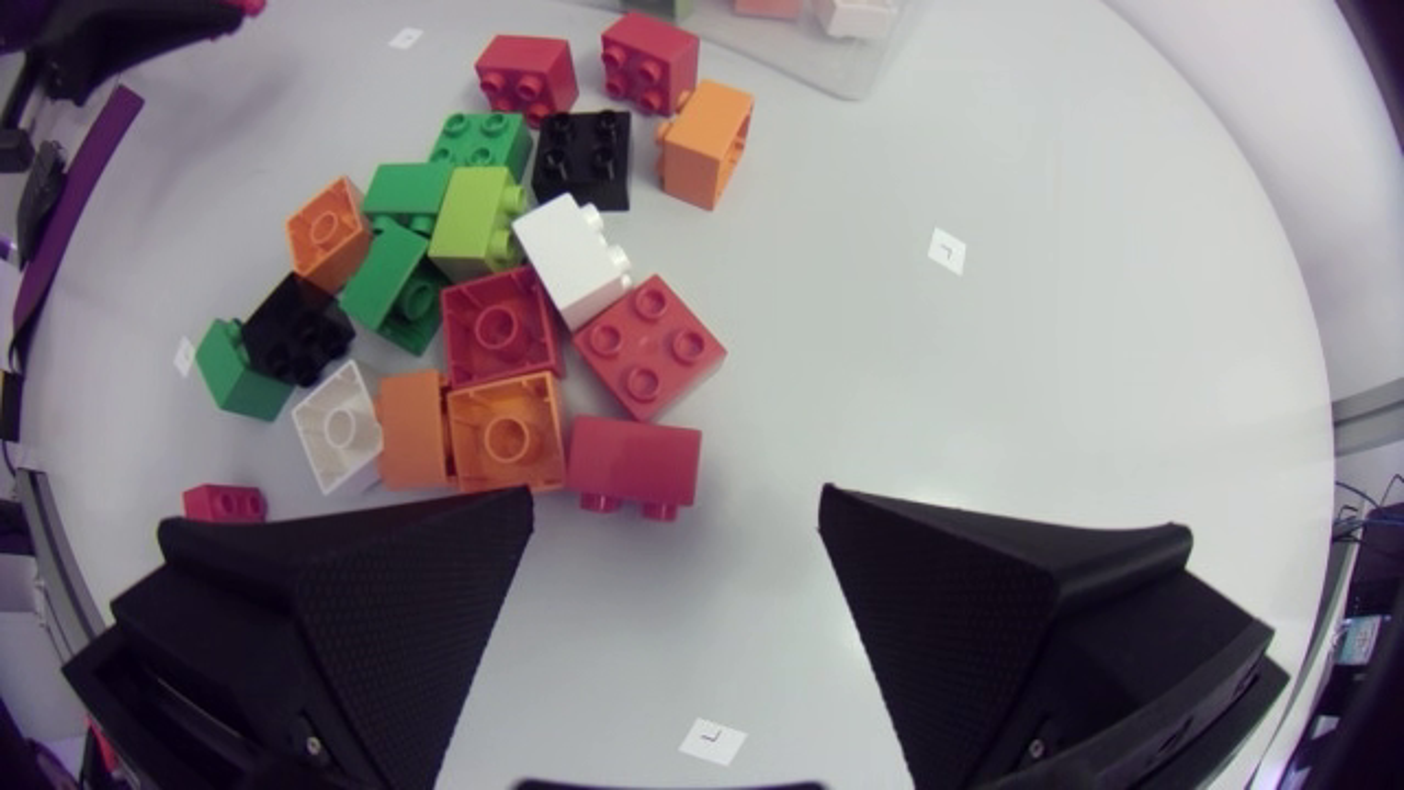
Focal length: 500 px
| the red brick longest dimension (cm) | 3.2 |
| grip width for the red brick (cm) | 2.1 |
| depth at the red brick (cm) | 11.9 |
